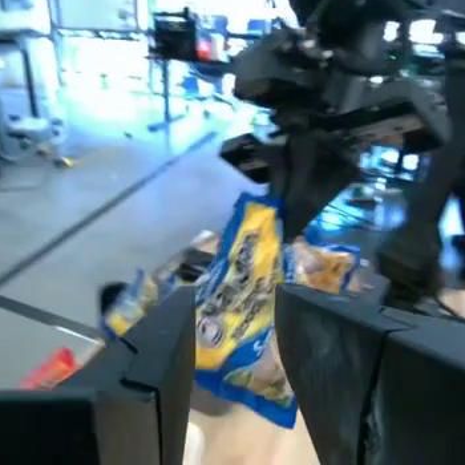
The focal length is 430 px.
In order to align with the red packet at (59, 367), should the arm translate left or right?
Left.
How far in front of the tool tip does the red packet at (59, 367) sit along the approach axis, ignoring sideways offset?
288mm.
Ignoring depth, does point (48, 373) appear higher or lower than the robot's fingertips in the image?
Lower.
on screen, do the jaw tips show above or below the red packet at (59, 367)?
Above.
